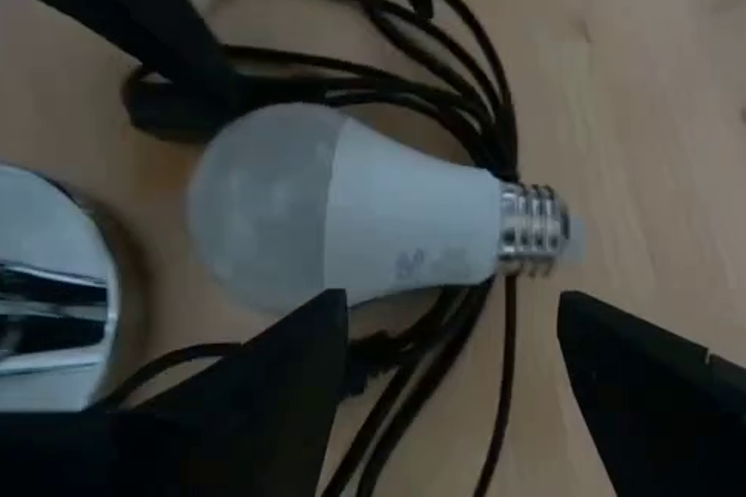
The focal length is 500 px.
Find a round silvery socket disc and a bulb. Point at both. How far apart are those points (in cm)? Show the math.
Round silvery socket disc: pixel (23, 289), depth ≈ 15.5 cm
Bulb: pixel (330, 210), depth ≈ 12.5 cm
Gap across the image ≈ 10.4 cm
Depth gap = 15.5 - 12.5 = 3.0 cm
Total distance = sqrt(gap across the image^2 + depth gap^2) = sqrt(10.4^2 + 3.0^2) = 10.8 cm
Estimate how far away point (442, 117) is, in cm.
17.8
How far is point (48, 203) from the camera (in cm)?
15.9
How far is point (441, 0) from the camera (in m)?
0.194
